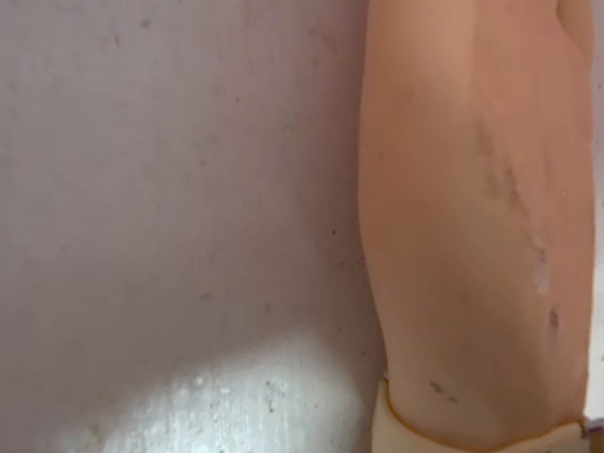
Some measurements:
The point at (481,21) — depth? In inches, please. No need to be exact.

4 inches

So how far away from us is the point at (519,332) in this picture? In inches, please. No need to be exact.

4 inches

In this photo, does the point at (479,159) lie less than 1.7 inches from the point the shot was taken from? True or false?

false

